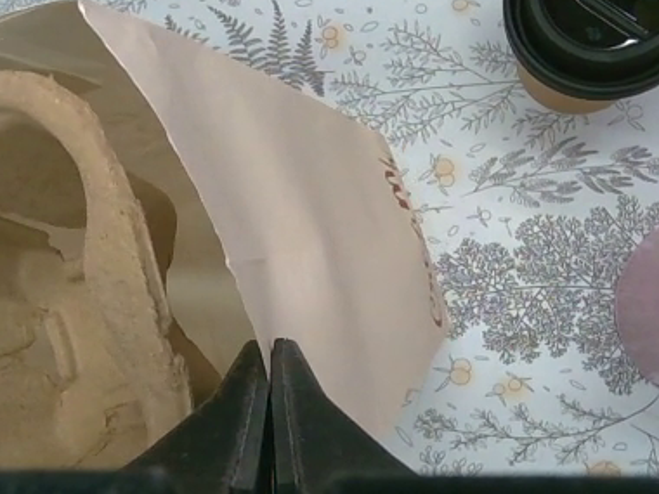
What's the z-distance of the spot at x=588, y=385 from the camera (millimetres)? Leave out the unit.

382

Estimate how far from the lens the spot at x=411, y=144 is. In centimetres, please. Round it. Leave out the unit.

41

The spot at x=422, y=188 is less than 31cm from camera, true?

No.

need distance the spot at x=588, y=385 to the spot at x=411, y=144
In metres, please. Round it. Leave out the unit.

0.17

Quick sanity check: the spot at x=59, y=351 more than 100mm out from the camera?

Yes.

